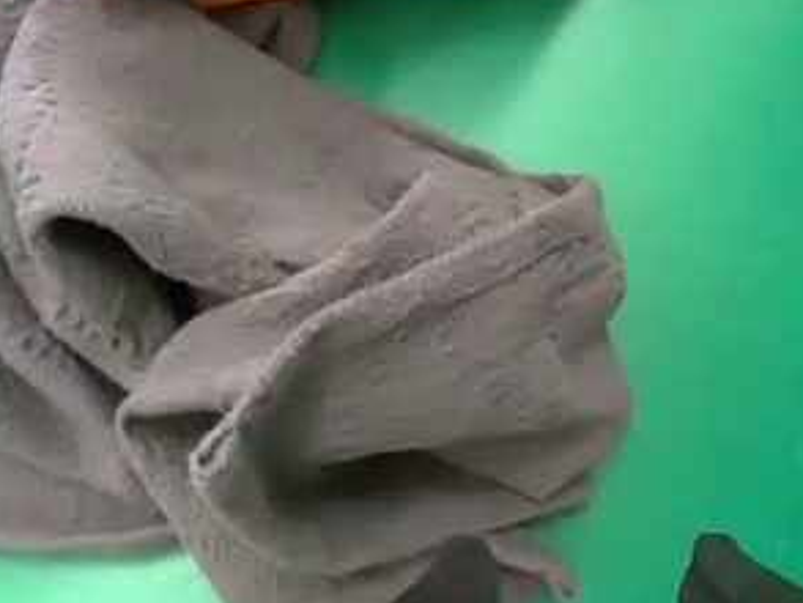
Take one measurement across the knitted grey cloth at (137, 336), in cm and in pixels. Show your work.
Actual size ~ 18.6 cm
Edge pixels: (72, 547), (231, 36)
Apparent size = sqrt((231 - 72)**2 + (547 - 36)**2) = 535 px
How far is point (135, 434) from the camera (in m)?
0.242
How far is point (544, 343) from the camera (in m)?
0.249
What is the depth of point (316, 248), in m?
0.266
